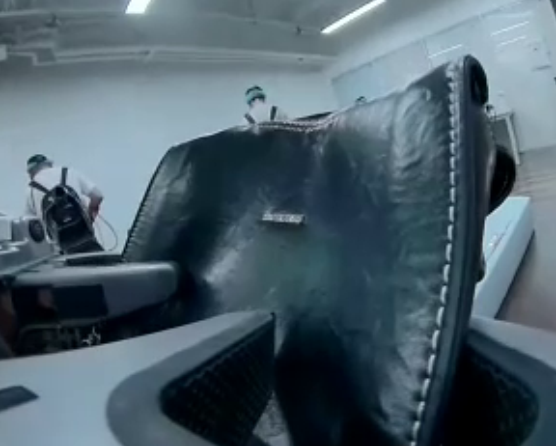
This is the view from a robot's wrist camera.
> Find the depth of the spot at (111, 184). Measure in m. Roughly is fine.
3.7
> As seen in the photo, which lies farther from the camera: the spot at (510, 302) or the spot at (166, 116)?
spot at (166, 116)
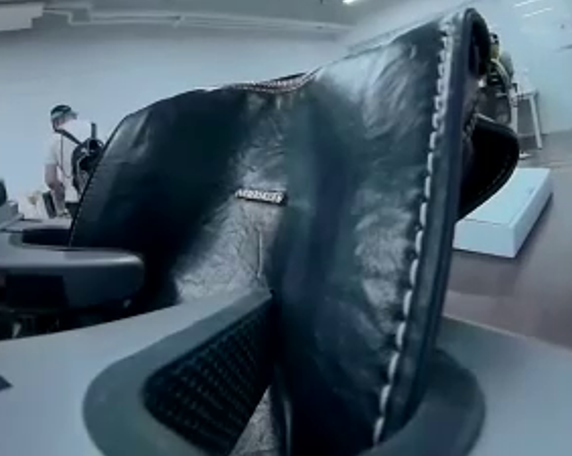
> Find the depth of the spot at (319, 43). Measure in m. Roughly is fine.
5.2
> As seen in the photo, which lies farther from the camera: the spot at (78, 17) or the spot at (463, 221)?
spot at (78, 17)
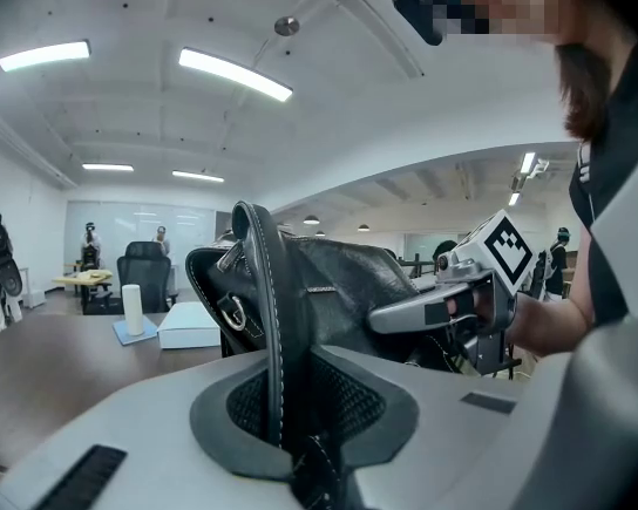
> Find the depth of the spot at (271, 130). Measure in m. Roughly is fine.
3.4
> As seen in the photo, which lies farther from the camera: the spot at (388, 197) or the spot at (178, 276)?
spot at (388, 197)
